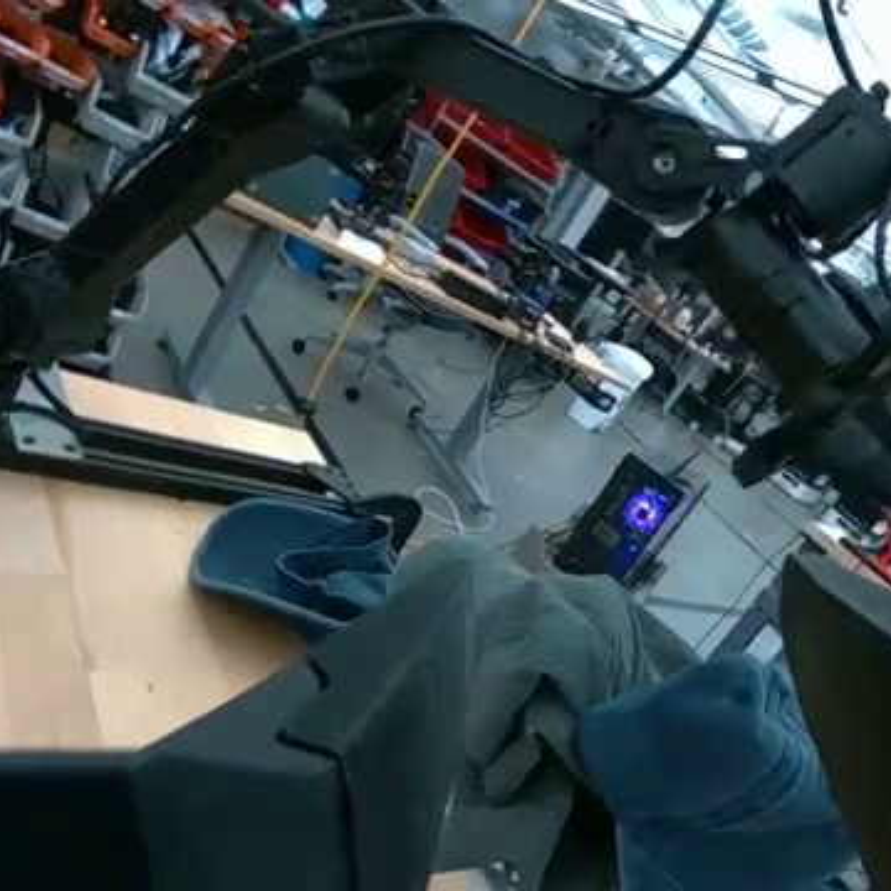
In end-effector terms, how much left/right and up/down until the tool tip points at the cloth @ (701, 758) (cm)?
Right by 6.0 centimeters; down by 20.6 centimeters.
